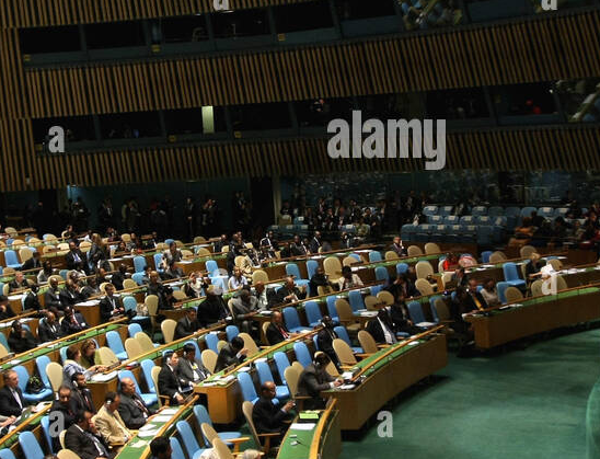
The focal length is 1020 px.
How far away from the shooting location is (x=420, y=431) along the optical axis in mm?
11088

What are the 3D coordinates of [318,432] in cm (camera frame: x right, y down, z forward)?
(17, 182, 925)

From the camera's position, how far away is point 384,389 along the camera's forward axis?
1174cm

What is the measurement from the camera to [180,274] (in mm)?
18115

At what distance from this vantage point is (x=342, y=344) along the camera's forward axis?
11990 mm

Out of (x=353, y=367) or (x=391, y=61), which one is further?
(x=391, y=61)

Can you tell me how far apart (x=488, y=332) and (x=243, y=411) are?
16.0 ft

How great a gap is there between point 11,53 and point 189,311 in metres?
13.0

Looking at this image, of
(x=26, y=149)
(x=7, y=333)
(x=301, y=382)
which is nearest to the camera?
(x=301, y=382)

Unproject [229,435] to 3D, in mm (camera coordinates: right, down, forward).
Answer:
(-708, 2101, 10577)

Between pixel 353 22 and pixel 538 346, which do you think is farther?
pixel 353 22

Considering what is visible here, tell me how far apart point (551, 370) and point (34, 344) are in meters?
6.75

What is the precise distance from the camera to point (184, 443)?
9214 millimetres

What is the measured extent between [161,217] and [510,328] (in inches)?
494

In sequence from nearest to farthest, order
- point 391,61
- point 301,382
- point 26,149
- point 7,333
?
point 301,382 < point 7,333 < point 391,61 < point 26,149

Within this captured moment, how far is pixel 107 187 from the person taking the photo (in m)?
27.2

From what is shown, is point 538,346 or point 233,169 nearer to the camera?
point 538,346

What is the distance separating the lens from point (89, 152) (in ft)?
81.4

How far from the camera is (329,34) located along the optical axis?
2207 cm

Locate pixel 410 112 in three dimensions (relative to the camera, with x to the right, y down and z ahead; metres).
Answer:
(2.43, -2.58, 22.17)

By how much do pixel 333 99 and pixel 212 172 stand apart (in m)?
3.45

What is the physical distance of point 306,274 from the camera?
1821 cm

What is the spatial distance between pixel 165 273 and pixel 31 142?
853 cm
